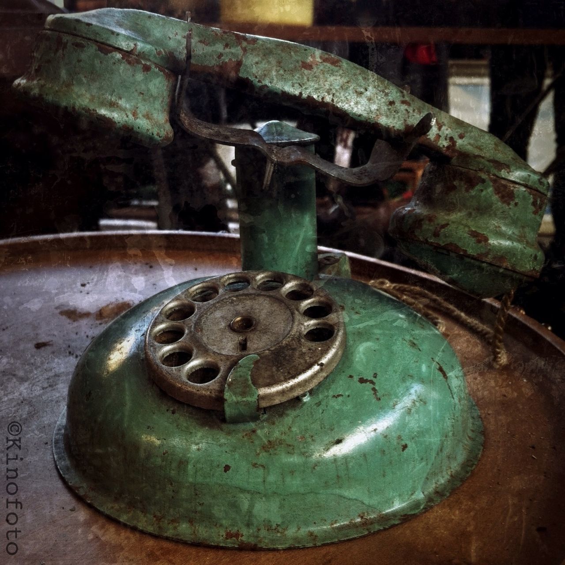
i need the depth for the vintage rotary telephone
A rough figure will do. Answer: 37 cm
Say the depth of the metal bracket. A rough figure will do. Answer: 37 cm
Please tell me the depth of the spot at 399,343 as seen from the camera. A rough figure will do. Answer: 38 cm
